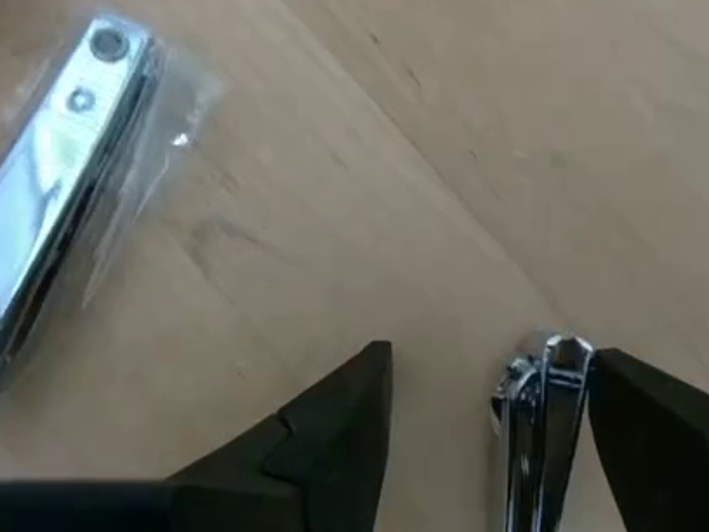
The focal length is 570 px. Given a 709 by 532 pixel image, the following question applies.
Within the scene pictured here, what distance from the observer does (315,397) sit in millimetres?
82

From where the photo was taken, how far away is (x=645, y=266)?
10.5 cm

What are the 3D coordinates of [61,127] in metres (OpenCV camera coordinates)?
(-0.046, -0.022, 0.097)

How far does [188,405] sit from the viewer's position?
102 mm

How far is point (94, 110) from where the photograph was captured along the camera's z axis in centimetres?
9.8

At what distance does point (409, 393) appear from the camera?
4.05 inches

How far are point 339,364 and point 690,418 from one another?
58 mm

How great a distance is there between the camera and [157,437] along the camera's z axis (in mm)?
101

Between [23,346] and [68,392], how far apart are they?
10 mm

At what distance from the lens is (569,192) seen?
10.6 cm

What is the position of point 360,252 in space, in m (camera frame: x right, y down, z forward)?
(0.001, -0.002, 0.104)

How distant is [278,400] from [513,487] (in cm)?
4.6

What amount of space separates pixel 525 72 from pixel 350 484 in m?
0.081

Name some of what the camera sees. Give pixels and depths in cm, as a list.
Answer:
- small nail clipper [543,433]: 10.0 cm

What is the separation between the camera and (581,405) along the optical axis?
4.01 inches
